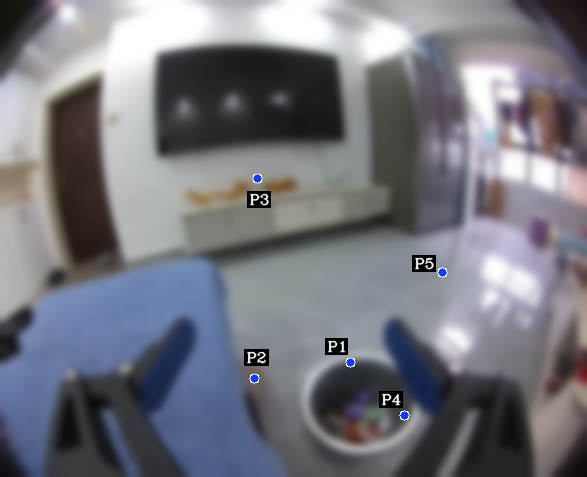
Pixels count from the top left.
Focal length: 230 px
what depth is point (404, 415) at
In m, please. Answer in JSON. {"value_m": 0.33}
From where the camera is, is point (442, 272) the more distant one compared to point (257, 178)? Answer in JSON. {"value": false}
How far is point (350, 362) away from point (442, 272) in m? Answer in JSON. {"value_m": 1.19}
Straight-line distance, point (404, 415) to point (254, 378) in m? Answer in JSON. {"value_m": 0.45}
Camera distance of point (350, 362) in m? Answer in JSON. {"value_m": 0.45}
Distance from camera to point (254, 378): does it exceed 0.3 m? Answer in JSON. {"value": true}
